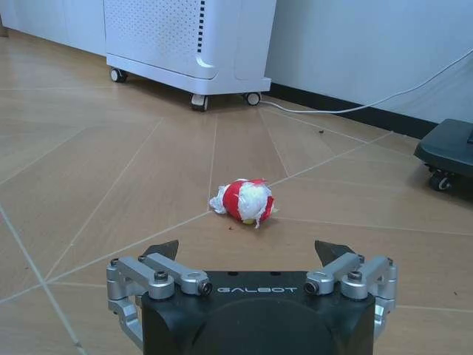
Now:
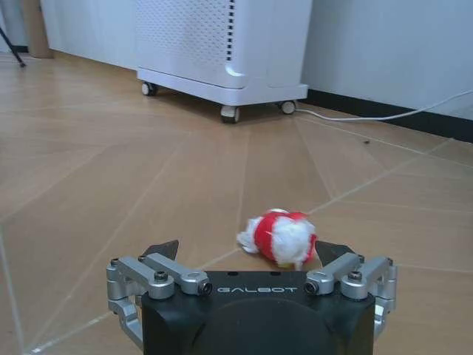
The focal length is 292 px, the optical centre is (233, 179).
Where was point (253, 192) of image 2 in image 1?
[221, 169]
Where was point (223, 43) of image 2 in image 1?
[194, 35]
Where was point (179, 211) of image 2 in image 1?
[158, 183]
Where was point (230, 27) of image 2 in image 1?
[201, 21]
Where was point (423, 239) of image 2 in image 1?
[357, 206]
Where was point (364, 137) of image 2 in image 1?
[319, 128]
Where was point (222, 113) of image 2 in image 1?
[193, 101]
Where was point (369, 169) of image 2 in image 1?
[321, 154]
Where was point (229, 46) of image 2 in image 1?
[200, 39]
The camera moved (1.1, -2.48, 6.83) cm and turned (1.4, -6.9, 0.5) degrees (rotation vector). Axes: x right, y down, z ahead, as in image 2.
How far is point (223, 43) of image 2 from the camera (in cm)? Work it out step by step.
Same point in image 1: (194, 35)
Lens distortion: small
With the camera's turn undone = (194, 35) rotated by (-1.4, 6.9, -0.5) degrees = (228, 45)
Disparity in x = 228 - 223 = 5 px, too small to triangulate
Depth by eye ~ 71.7 cm
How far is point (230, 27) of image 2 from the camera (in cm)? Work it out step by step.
Same point in image 1: (201, 21)
Lens distortion: small
With the camera's turn undone = (201, 21) rotated by (-1.4, 6.9, -0.5) degrees = (235, 31)
Disparity in x = 235 - 230 = 5 px, too small to triangulate
Depth by eye ~ 69.5 cm
